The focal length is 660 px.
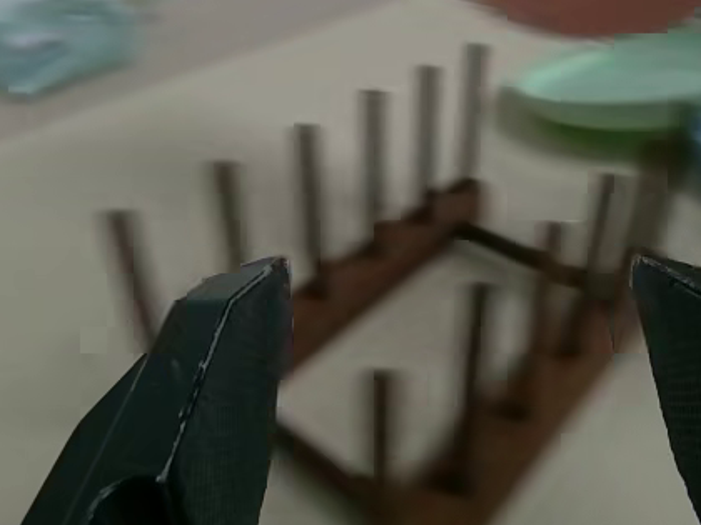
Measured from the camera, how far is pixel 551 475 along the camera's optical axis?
23.4cm

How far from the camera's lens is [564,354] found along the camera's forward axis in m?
0.265

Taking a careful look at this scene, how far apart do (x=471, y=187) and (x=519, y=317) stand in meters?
0.091

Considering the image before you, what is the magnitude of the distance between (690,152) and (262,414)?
0.410 meters

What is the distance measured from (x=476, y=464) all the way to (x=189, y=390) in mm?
165

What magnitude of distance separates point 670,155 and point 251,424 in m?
0.409

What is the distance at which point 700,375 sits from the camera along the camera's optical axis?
0.080m

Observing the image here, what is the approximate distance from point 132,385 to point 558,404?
20.7 centimetres

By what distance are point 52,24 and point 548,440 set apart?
0.603 metres

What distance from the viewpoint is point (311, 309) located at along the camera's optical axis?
0.291 m

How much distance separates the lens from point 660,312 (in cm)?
9.4

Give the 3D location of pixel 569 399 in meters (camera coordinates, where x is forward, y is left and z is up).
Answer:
(0.250, -0.084, -0.052)

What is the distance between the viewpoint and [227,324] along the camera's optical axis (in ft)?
0.257

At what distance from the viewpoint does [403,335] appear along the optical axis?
11.62 inches

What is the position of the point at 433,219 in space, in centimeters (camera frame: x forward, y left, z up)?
(34.3, -4.4, 2.3)

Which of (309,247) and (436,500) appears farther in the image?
(309,247)

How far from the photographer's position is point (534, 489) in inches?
9.06

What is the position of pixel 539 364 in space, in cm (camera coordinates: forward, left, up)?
(25.3, -7.4, -3.9)

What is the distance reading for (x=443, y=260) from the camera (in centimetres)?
33.5
